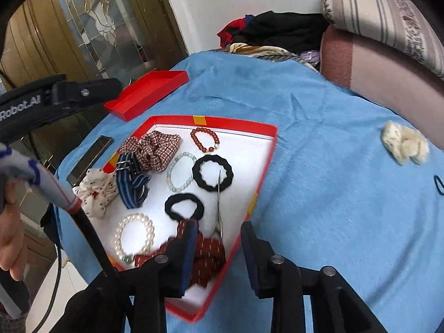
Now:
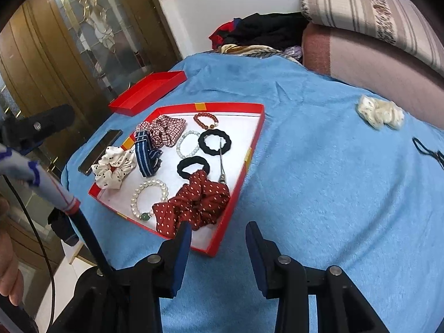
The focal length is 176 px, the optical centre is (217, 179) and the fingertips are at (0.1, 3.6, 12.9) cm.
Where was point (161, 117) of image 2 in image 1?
[152, 133]
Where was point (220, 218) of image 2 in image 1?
[212, 282]
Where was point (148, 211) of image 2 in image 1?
[132, 252]
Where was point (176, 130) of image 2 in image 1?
[168, 151]
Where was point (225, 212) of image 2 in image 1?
[217, 276]
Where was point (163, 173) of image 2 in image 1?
[149, 207]
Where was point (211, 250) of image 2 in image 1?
[199, 317]
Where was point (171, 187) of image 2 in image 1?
[158, 228]
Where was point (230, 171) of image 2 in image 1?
[228, 218]
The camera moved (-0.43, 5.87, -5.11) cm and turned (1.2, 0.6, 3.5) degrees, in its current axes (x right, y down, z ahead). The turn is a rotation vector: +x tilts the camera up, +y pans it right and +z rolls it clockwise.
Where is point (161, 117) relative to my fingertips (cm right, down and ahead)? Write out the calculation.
In image 1: (152, 133)
Lens distortion: too large to triangulate
Depth ~ 31.3 cm
Right of the camera ~ -10.8 cm
Down from the camera ~ -12.1 cm
Offset = (right, down, depth) - fingertips = (-10.8, -12.1, 31.3) - (0.1, 3.6, 12.9) = (-10.9, -15.7, 18.4) cm
Between the fingers? no
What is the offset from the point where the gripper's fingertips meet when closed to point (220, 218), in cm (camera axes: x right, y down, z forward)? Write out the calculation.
In image 1: (212, 282)
Lens distortion: too large to triangulate
Depth ~ 20.8 cm
Right of the camera = (x - centre x) * depth / focal length = (220 - 217) * 20.8 / 176 = 0.4 cm
Down from the camera = (y - centre y) * depth / focal length = (218 - 179) * 20.8 / 176 = 4.6 cm
Offset = (right, down, depth) - fingertips = (0.4, 4.6, 20.8) - (0.1, 3.6, 12.9) = (0.3, 1.0, 7.9) cm
Between the fingers? no
